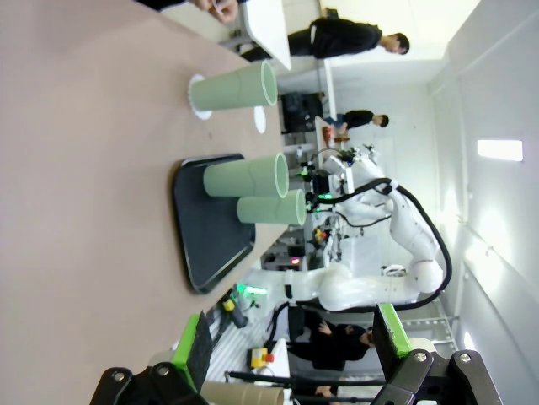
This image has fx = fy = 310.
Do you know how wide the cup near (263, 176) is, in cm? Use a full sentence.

The span of the cup near (263, 176) from edge to edge is 7.1 centimeters.

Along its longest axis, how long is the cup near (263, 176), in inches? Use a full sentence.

The overall length of the cup near (263, 176) works out to 7.0 inches.

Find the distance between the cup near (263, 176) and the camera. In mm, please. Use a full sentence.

The cup near (263, 176) is at a depth of 568 millimeters.

